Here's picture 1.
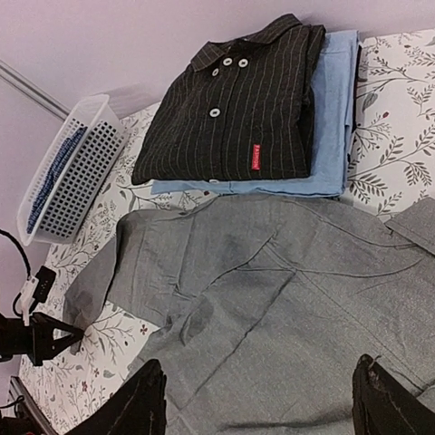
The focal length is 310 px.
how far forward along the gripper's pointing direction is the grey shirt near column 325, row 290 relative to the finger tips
Along where the gripper points, the separation between its tips and the grey shirt near column 325, row 290 is 5.9 inches.
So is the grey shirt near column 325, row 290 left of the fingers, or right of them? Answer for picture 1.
Relative to the end effector, the grey shirt near column 325, row 290 falls on the right.
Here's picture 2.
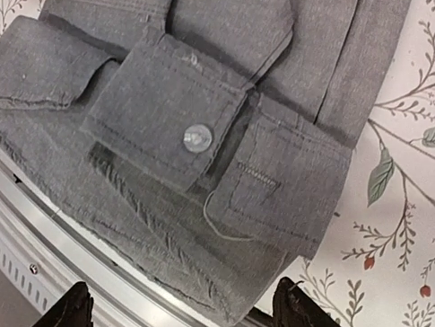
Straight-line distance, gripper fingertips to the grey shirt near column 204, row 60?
The grey shirt near column 204, row 60 sits 3.8 inches from the gripper's fingertips.
